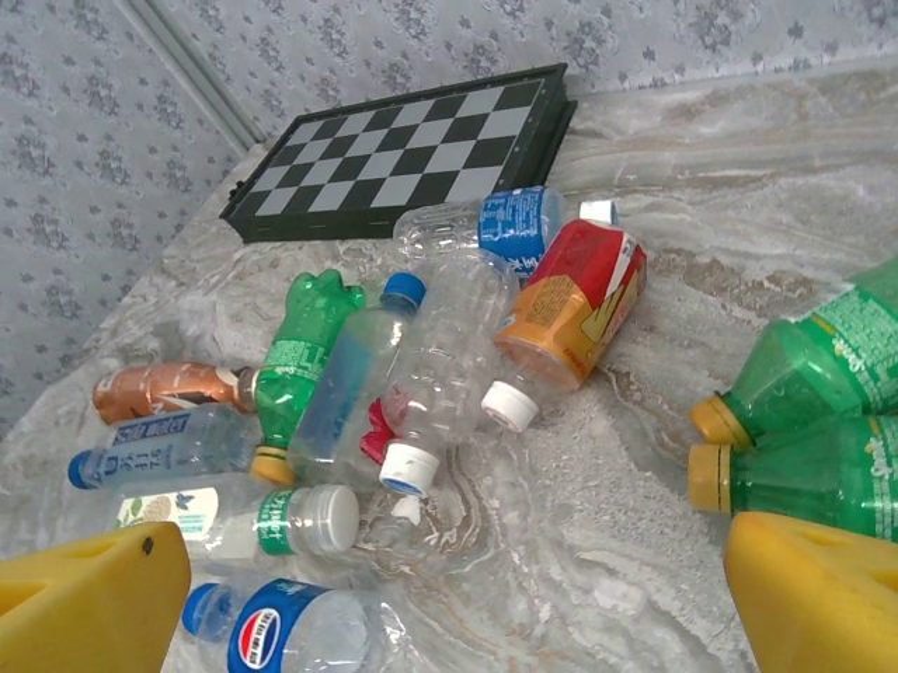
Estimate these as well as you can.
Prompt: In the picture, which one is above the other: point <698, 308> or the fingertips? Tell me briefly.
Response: Point <698, 308> appears above the fingertips in the picture.

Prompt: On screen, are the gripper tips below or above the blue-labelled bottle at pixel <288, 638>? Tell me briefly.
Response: The gripper tips appear above the blue-labelled bottle at pixel <288, 638> in the image.

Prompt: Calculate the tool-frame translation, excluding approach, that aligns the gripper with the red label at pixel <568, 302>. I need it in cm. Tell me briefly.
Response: The gripper should go 6.7cm to the right and 4.3cm down.

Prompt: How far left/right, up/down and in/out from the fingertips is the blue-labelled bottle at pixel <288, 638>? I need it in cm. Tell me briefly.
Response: You'd move 7.7cm to the left, 16.5cm down and 10.1cm forward.

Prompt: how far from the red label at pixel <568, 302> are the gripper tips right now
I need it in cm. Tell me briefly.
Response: The red label at pixel <568, 302> is 23.3cm away.

